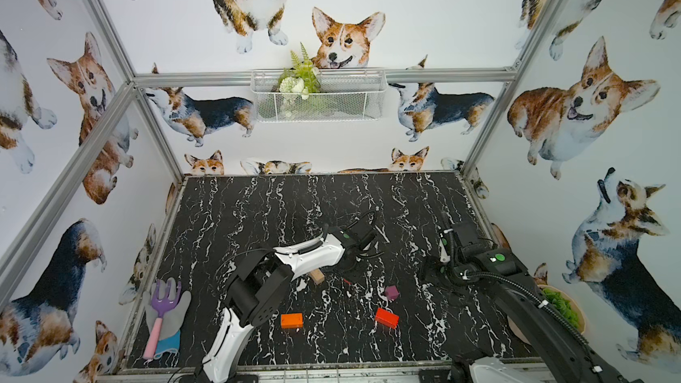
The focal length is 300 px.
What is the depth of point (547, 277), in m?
0.883
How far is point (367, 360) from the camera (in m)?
0.802
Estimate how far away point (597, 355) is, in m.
0.425
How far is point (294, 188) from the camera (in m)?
1.202
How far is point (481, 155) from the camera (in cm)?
118.2
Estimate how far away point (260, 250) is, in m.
0.552
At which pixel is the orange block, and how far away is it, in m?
(289, 321), 0.851 m
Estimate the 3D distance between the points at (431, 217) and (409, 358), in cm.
50.6
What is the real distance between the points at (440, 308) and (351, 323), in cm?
27.0
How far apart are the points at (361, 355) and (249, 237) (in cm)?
51.0
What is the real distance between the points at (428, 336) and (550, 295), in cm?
32.8
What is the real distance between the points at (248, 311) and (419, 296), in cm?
58.7
